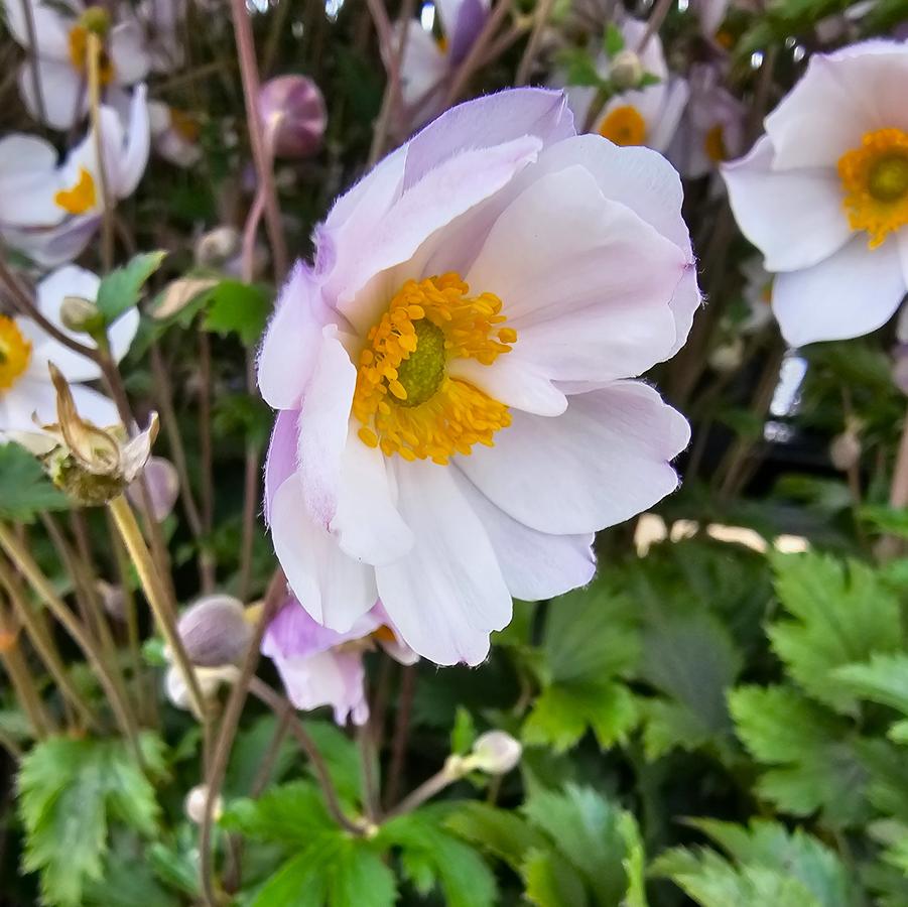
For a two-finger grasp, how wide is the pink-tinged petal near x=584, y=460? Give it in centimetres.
1.6 cm

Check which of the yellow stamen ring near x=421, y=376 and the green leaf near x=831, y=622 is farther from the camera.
the green leaf

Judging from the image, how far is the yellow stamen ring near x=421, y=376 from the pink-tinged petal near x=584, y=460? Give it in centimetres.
2.3 cm

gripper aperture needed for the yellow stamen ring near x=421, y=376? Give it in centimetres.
2.0 cm

